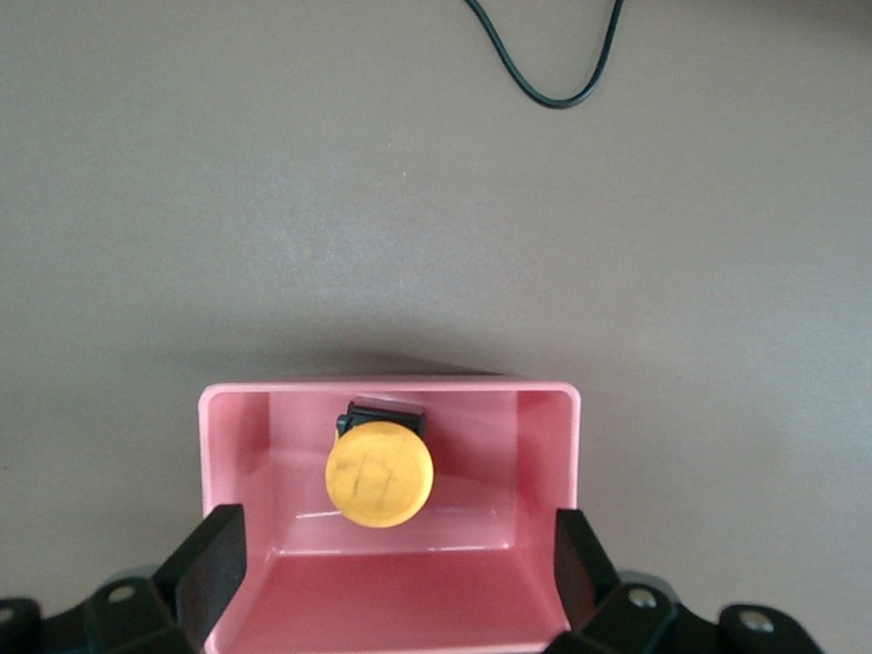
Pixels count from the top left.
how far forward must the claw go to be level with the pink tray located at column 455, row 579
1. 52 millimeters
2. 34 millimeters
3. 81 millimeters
3. 81 millimeters
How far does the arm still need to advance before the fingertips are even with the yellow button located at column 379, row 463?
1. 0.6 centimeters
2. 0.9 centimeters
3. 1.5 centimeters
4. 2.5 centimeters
4. 2.5 centimeters
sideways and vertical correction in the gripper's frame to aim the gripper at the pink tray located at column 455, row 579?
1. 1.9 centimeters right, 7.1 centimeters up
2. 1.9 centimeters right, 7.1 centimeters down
2. 1.9 centimeters right, 7.1 centimeters down
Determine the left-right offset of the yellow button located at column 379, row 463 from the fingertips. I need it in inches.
0.4 inches left.
